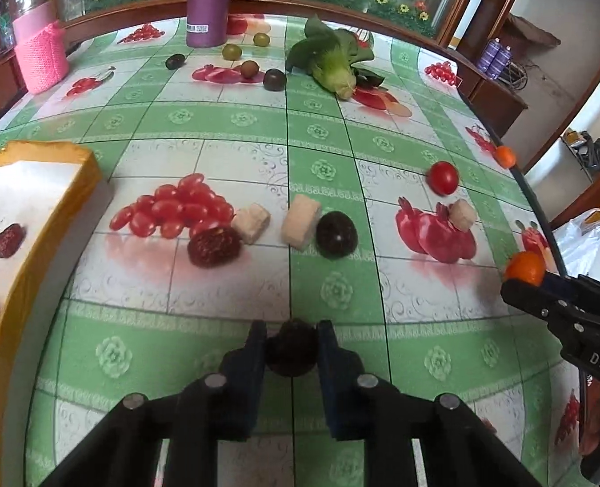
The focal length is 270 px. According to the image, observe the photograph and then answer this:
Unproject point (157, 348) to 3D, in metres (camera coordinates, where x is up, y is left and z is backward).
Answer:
(-0.053, 0.073, -0.119)

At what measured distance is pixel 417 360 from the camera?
0.146 meters

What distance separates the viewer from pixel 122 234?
0.145 m

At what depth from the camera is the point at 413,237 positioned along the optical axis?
194 millimetres

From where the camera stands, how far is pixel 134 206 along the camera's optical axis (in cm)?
15.6

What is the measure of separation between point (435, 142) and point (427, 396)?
0.273 metres

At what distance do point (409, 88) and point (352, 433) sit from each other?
0.453 m

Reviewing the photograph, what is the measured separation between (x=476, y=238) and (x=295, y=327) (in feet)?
0.647

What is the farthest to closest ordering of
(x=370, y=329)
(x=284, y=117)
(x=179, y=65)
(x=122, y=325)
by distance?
(x=179, y=65) > (x=284, y=117) > (x=370, y=329) > (x=122, y=325)

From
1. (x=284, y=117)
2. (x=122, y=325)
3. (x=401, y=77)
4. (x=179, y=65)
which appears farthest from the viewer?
(x=401, y=77)

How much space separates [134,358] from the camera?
113mm

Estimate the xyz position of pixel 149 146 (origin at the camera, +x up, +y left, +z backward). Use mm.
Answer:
(80, 120, -186)

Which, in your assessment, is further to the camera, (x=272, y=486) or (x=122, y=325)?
(x=122, y=325)

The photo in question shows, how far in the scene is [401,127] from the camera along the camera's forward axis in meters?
0.278

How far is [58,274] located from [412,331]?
21.5 cm

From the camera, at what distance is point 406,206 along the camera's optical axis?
210mm

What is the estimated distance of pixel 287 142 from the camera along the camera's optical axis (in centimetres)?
21.6

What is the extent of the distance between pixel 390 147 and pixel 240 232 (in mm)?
182

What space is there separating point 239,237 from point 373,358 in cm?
10.2

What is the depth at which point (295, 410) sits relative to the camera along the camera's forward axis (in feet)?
0.389

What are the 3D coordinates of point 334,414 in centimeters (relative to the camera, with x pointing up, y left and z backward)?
(-4.6, -1.0, -6.3)

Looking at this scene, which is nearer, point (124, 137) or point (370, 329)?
point (370, 329)

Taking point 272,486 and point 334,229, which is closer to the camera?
point 272,486
